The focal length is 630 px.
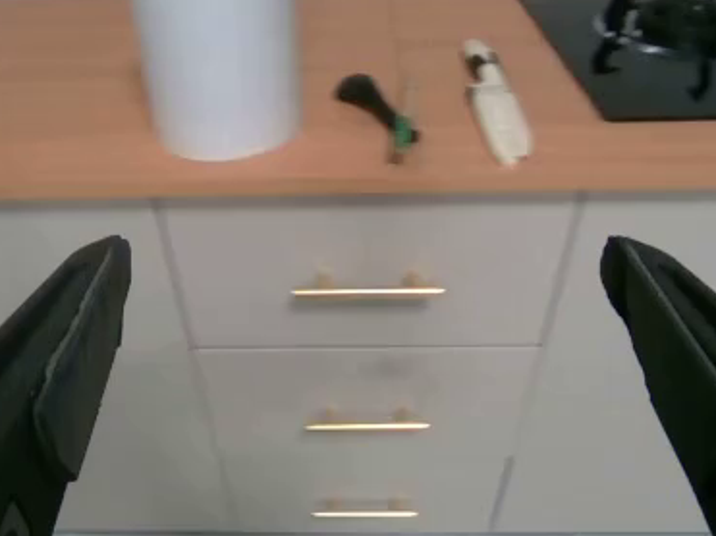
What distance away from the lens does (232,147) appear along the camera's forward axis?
54.0 cm

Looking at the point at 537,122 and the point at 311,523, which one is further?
the point at 311,523

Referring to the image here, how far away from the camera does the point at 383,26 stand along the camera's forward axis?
814mm

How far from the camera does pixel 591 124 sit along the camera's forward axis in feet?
2.00

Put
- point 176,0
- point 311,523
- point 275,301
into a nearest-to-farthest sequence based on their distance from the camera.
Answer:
point 176,0
point 275,301
point 311,523

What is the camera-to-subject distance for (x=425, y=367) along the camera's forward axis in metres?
0.71

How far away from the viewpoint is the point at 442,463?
2.759 ft

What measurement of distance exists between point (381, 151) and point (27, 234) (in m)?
0.34

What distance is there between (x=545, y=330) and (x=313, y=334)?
24.5 centimetres

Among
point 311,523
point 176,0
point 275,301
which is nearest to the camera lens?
point 176,0

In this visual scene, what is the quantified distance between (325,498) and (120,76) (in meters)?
0.61

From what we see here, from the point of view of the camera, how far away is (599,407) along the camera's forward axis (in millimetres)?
773

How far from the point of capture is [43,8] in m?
0.92

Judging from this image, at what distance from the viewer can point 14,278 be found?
61.5cm

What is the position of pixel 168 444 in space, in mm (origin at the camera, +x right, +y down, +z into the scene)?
(-241, 225, 797)

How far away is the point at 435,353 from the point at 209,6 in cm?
41.7

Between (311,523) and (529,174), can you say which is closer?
(529,174)

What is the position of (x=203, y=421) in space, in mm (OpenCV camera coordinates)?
(-188, 187, 765)

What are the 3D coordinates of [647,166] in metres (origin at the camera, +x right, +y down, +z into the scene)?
(0.251, -0.088, 0.563)

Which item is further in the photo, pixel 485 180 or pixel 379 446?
pixel 379 446

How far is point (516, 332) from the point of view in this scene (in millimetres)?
682

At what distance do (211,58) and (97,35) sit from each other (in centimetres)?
42.2

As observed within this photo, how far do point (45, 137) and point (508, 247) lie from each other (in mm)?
450
